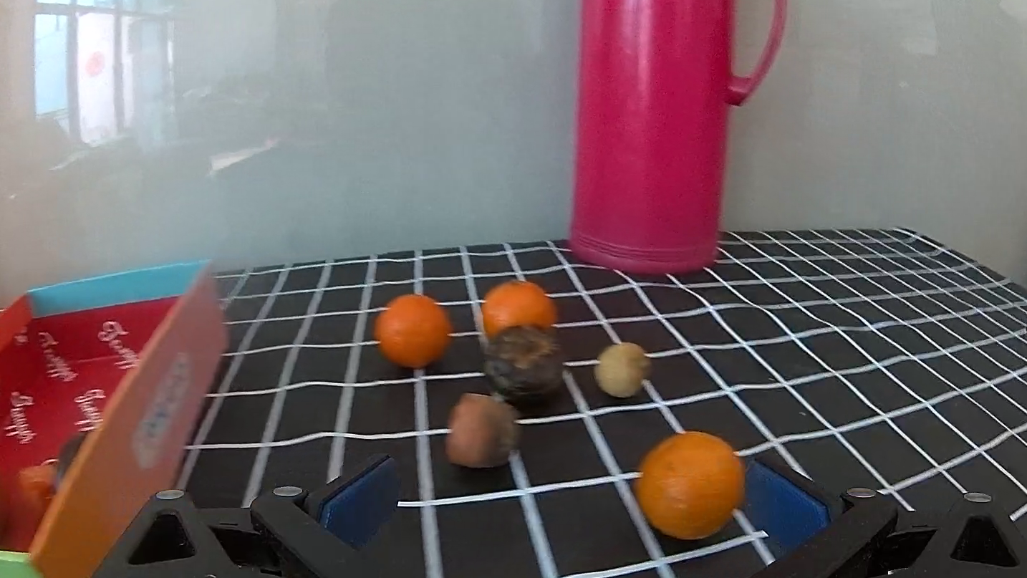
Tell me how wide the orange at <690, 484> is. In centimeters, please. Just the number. 3.8
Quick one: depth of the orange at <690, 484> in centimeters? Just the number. 16.9
